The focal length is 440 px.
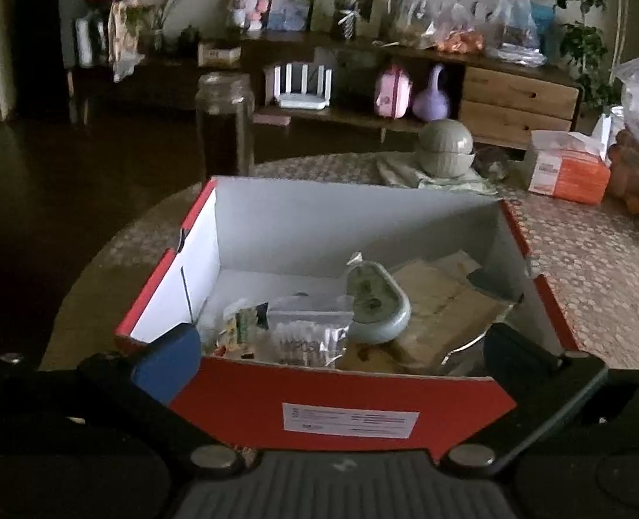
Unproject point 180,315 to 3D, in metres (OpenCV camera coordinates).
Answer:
(-0.108, 0.045, 0.332)

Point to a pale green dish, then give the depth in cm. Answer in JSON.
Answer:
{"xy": [377, 307], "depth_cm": 30.8}

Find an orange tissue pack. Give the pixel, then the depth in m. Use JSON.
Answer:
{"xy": [568, 171], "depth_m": 0.583}

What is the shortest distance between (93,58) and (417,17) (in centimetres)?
164.7

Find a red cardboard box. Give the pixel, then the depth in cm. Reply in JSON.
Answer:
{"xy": [347, 411], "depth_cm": 24.3}

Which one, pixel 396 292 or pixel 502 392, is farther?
pixel 396 292

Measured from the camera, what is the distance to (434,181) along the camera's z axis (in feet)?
2.007

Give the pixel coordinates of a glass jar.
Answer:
(224,130)

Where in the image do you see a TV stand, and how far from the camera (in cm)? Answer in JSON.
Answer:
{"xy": [514, 90], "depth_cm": 153.6}

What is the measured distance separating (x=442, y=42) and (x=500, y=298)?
1.611m

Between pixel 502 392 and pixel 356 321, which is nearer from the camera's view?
pixel 502 392

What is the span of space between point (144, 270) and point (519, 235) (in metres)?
0.369

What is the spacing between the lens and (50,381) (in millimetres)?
84

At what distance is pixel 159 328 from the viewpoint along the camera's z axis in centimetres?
28.8

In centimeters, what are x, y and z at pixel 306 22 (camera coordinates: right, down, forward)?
(-7.1, -109.6, 183.4)

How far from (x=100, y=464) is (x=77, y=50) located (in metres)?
2.498

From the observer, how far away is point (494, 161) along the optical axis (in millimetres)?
647

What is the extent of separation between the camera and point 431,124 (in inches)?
23.72

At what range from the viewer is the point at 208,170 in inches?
19.04

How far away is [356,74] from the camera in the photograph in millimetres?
1930

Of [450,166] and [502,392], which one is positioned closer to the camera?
[502,392]

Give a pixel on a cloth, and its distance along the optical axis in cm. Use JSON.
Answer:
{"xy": [400, 172], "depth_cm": 62.9}

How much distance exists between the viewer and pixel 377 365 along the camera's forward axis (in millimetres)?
298
